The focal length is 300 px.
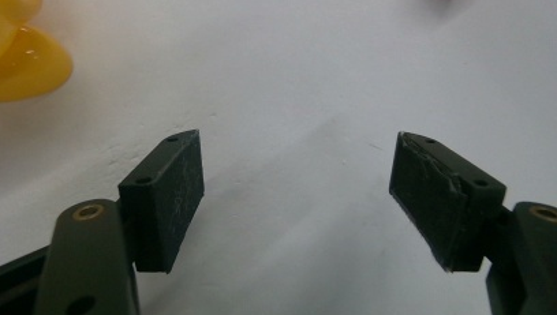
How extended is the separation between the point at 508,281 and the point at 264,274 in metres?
0.078

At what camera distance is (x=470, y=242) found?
0.074 meters

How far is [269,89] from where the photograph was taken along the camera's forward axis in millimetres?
144

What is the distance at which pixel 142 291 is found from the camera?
0.108m

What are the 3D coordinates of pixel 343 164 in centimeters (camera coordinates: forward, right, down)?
(13.7, 3.0, 0.3)

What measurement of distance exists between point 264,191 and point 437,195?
6.8 centimetres

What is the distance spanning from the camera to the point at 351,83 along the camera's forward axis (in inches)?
6.02

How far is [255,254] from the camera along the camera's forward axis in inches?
4.63

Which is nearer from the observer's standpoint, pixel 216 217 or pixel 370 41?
pixel 216 217

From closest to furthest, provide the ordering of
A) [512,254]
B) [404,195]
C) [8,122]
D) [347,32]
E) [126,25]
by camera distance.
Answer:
[512,254] → [404,195] → [8,122] → [126,25] → [347,32]

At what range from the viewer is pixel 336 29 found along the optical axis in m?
0.164

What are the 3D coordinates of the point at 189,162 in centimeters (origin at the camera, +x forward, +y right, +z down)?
(9.1, -2.7, 0.2)

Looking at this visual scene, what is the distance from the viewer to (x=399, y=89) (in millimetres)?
157

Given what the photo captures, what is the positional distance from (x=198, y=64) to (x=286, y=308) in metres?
0.115

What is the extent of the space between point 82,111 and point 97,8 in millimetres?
56

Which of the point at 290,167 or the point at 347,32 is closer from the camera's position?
the point at 290,167

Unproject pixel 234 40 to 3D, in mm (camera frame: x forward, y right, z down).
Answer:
(151, -23, -60)

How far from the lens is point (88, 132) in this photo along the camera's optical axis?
0.124 metres

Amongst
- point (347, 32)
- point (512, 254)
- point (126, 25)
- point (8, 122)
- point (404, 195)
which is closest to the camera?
point (512, 254)

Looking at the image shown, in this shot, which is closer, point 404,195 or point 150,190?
point 150,190

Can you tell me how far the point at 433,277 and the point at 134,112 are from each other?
148mm

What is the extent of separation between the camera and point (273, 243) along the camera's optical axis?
120 mm

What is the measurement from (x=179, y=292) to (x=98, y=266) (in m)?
0.062
